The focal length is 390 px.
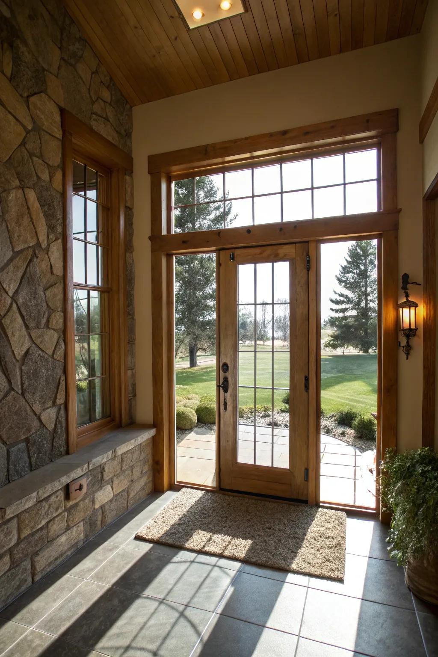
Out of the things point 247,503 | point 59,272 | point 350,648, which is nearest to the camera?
point 350,648

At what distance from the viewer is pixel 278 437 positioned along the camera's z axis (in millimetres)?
3484

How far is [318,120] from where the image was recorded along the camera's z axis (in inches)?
126

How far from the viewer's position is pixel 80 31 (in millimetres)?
3121

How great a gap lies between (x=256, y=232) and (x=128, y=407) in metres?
2.02

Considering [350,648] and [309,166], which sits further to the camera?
[309,166]

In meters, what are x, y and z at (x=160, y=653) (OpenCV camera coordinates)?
(-0.28, 1.57, 1.89)

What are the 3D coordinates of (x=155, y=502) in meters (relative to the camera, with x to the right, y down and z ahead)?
(-0.57, 1.55, 3.49)

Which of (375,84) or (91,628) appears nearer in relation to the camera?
(91,628)

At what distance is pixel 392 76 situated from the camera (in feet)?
9.81

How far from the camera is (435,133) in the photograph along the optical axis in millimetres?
2484

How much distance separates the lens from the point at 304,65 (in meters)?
3.23

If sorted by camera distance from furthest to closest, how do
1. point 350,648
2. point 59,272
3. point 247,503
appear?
point 247,503 → point 59,272 → point 350,648

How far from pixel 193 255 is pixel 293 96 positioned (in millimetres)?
1667

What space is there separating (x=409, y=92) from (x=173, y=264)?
237 cm

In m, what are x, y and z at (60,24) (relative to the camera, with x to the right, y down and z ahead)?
(-1.18, -2.26, 2.91)

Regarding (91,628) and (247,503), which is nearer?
(91,628)

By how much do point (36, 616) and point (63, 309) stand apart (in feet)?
6.19

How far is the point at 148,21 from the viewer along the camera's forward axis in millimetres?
3051

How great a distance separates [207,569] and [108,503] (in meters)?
0.99

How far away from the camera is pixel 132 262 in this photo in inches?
150

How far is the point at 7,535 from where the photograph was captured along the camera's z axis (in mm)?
2186

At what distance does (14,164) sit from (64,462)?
2037 millimetres
